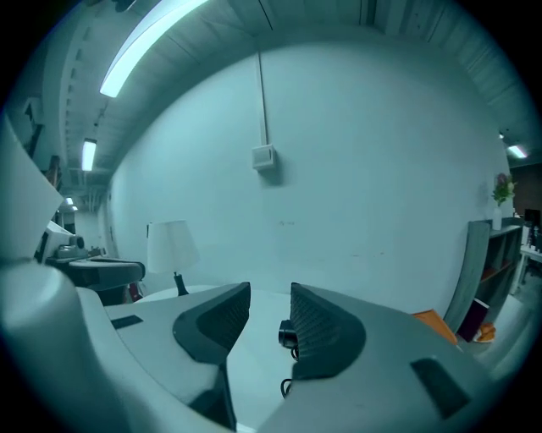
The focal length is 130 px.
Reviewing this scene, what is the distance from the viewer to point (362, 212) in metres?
0.41

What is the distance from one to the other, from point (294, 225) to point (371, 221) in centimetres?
29.6

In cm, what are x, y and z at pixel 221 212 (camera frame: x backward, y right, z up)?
(-59.7, -24.3, 2.6)

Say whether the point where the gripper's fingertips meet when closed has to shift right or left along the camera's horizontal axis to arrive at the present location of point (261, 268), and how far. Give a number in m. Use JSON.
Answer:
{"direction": "left", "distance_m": 0.039}

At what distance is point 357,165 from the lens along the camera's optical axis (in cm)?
40.6

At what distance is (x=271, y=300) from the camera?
483mm

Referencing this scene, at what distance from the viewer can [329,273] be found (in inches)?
18.28

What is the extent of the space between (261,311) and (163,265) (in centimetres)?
39.0

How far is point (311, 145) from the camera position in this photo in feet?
1.48

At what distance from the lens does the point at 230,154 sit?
22.10 inches

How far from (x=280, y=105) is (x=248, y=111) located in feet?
0.54

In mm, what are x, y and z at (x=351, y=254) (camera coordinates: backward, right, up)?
(-435, 308, -139)

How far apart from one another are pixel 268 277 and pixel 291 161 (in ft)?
1.67

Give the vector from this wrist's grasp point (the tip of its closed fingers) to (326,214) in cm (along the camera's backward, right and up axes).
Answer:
(-35.0, 21.2, 6.7)

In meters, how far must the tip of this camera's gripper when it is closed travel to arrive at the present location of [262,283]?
0.51

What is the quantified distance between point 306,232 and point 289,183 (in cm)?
20.6

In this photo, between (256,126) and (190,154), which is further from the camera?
(190,154)

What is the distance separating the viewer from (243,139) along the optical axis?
0.54 meters

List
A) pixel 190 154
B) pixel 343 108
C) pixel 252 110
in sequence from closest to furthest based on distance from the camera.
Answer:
pixel 343 108, pixel 252 110, pixel 190 154

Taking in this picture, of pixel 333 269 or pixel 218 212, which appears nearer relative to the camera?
pixel 333 269

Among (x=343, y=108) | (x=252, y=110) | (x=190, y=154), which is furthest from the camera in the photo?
(x=190, y=154)

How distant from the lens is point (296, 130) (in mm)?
462

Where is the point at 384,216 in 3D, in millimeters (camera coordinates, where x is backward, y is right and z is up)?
(-389, 422, 4)

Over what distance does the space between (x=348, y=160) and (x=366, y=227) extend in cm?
25.9

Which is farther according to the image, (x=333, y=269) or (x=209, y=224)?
(x=209, y=224)

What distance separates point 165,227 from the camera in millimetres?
371

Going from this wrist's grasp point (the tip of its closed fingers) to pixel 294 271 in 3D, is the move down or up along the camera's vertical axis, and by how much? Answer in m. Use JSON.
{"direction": "down", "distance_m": 0.172}
